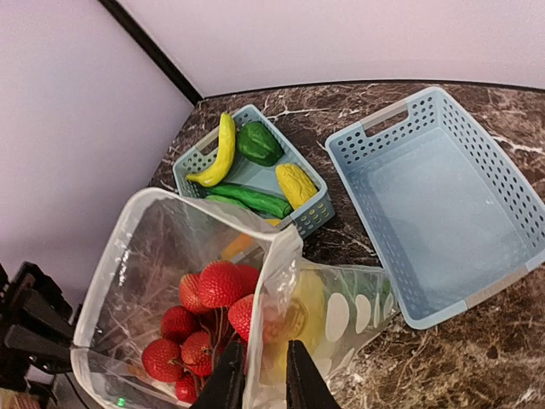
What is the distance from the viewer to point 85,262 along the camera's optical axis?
2.169ft

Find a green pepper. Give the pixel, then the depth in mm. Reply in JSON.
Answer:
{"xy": [258, 142], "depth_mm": 530}

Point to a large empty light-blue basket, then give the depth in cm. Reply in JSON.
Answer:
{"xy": [443, 204], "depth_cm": 36.6}

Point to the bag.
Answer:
[171, 247]

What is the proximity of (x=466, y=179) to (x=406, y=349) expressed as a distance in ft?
0.844

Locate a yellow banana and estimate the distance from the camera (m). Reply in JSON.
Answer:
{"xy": [226, 149], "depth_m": 0.535}

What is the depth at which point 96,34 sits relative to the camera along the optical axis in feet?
1.960

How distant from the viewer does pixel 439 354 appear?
0.280 metres

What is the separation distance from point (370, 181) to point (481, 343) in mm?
292

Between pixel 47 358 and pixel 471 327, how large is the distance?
43.4 centimetres

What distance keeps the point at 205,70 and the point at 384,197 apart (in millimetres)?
622

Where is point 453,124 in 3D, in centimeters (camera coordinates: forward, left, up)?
(37.2, -29.0, 12.3)

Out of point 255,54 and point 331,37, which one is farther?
point 255,54

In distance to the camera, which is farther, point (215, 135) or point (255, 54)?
point (255, 54)

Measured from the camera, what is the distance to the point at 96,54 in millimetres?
612

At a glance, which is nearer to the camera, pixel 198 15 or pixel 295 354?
pixel 295 354

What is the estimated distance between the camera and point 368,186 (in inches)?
17.31

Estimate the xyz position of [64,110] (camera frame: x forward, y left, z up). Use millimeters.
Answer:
(573, 490, 232)

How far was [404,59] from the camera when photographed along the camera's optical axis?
0.490 metres

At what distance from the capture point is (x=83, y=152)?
2.076ft

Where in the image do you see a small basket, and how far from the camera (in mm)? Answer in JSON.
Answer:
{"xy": [318, 215], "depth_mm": 420}

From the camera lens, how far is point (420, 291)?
12.93 inches
